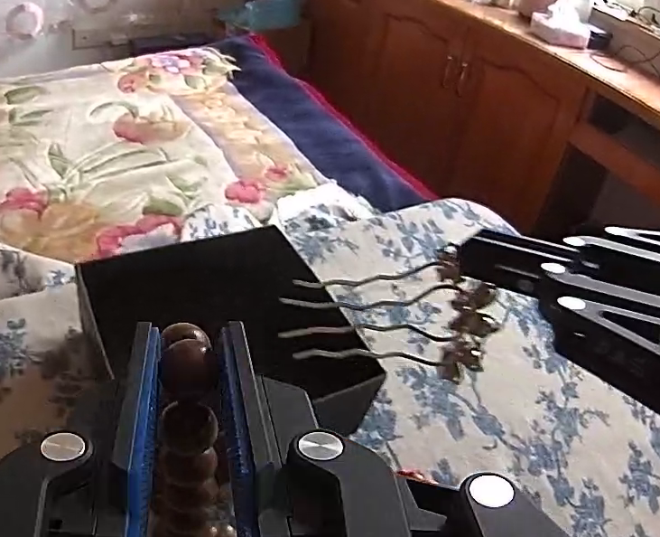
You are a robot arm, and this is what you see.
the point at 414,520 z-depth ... 75 mm
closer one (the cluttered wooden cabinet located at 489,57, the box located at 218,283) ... the box
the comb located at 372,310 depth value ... 394 mm
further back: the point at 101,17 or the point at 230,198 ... the point at 101,17
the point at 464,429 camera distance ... 332 mm
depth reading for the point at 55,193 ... 847 mm
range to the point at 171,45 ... 1943 mm
